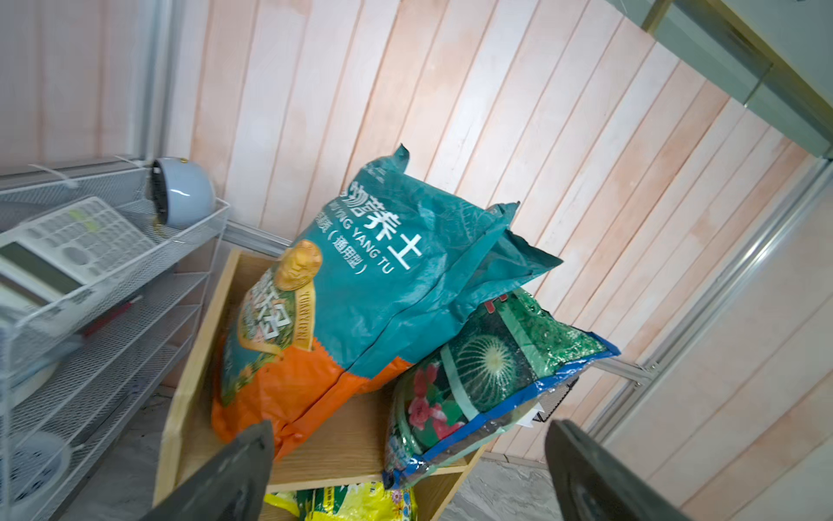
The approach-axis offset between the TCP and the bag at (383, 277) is 162 millimeters.
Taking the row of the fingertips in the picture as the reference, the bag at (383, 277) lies above it.
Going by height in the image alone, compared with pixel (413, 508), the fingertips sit higher.
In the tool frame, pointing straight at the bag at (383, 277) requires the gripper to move down.
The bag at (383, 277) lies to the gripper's left.
